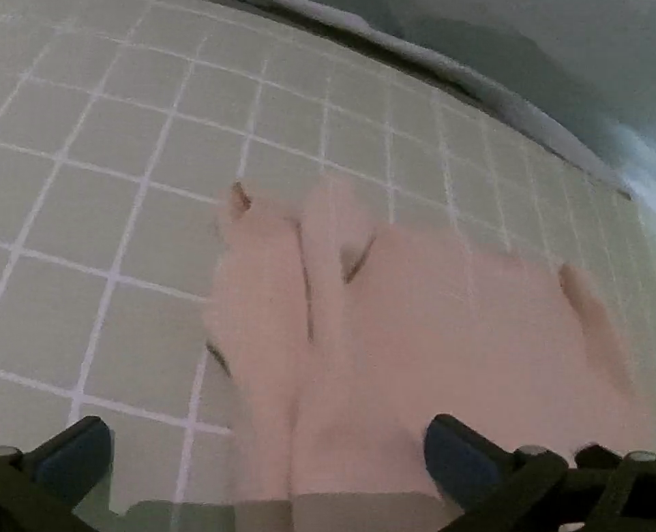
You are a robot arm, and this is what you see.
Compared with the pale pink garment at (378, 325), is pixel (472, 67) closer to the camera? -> No.
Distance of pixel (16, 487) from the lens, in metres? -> 0.069 metres.
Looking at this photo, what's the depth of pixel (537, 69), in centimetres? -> 36.4 centimetres.
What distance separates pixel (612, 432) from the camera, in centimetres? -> 21.4 centimetres.
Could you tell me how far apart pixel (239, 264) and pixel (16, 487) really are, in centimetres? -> 11.5 centimetres.
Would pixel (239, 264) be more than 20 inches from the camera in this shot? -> No.
